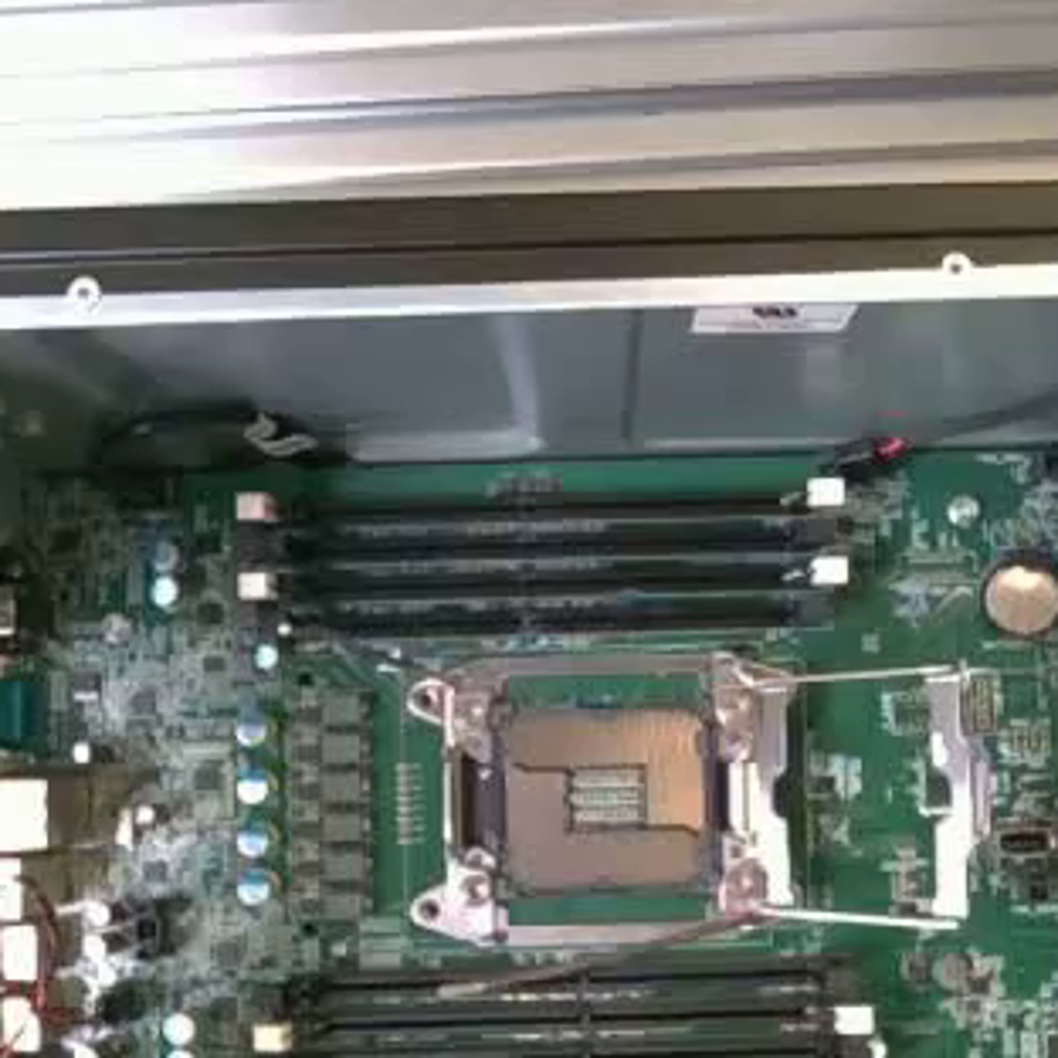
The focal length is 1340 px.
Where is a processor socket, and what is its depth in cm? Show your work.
Location: (595, 785)
Edges: (447, 802), (772, 797)
Span in the image = √((772 − 447)² + (802 − 797)²) = 325 px
Actual span ≈ 8.6 cm
Distance = focal length × actual span / span in the image = 1340 × 8.6 / 325 = 35.5 cm
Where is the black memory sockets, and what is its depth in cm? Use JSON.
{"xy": [551, 1035], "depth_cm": 35.2}
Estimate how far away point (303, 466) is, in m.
0.359
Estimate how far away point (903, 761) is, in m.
0.357
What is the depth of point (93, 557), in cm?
35.9
